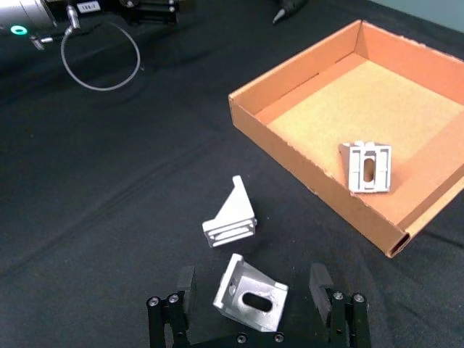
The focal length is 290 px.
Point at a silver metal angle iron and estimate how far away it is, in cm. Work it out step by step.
Location: (250, 299)
Endpoints: (240, 323), (263, 273)
Span in pixels = √((263 - 240)² + (323 - 273)²) = 55 px
Physical span ≈ 3.7 cm
Distance = focal length · physical span / span in pixels = 290 · 3.7 / 55 = 19.5 cm
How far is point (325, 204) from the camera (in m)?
0.252
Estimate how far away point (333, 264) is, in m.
0.221
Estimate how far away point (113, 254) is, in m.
0.247
